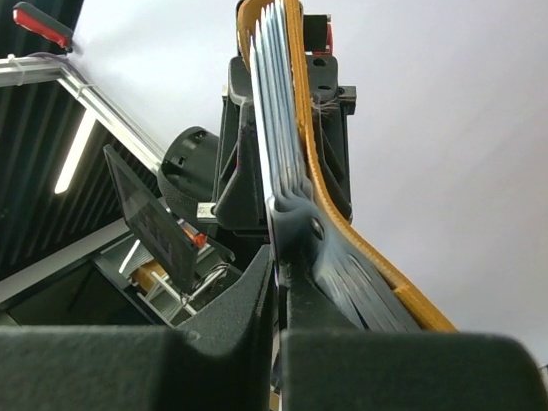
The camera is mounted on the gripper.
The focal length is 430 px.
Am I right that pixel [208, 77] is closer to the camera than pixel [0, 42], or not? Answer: Yes.
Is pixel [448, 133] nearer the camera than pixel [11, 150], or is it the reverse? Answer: Pixel [448, 133].
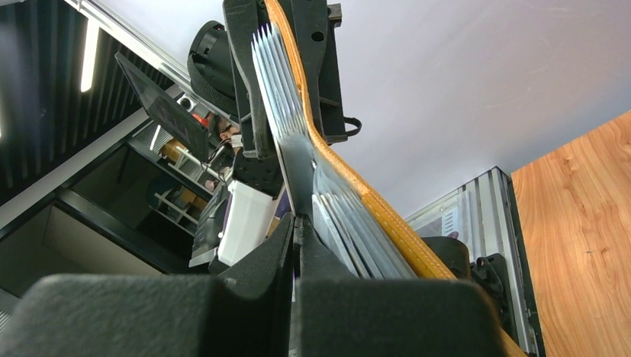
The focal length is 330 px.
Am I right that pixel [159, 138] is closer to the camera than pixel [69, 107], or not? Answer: No.
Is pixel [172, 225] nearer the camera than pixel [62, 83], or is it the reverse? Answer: Pixel [62, 83].
